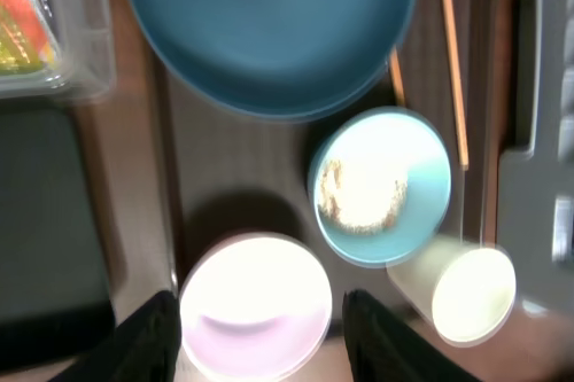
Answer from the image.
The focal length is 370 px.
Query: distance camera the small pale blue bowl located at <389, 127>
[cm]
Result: 30.5 cm
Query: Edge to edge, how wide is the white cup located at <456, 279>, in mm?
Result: 74 mm
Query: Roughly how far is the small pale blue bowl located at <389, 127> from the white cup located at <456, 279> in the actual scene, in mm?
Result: 126 mm
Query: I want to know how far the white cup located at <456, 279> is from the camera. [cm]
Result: 27.2 cm
